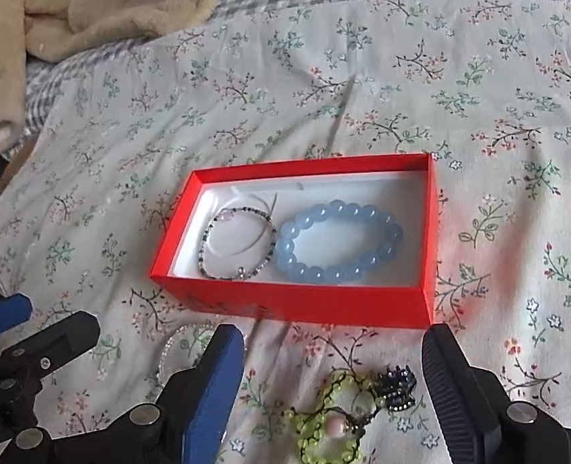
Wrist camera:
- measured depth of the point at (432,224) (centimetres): 22.8
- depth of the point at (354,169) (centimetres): 26.5
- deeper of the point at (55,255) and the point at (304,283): point at (55,255)
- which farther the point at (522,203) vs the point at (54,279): point at (54,279)
